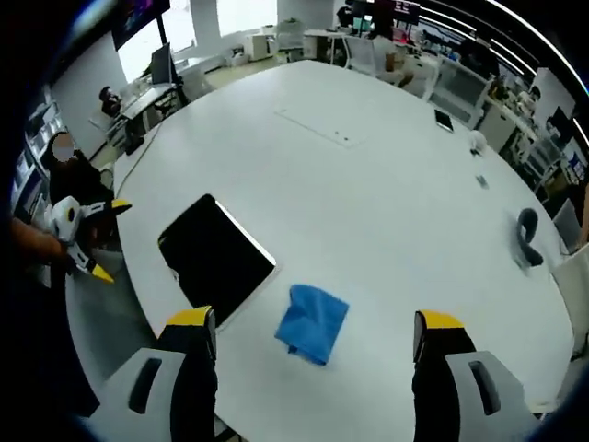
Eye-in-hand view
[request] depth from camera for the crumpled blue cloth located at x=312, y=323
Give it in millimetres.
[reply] That's 244 mm.
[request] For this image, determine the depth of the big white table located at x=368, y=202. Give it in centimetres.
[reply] About 36.5 cm.
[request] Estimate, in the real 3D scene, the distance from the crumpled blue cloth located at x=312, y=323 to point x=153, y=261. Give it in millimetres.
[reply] That's roughly 334 mm.
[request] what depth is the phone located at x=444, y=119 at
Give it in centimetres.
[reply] Looks like 55.7 cm.
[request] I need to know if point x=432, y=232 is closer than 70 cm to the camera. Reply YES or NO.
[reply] YES.
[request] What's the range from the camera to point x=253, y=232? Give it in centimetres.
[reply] Around 33.5 cm.
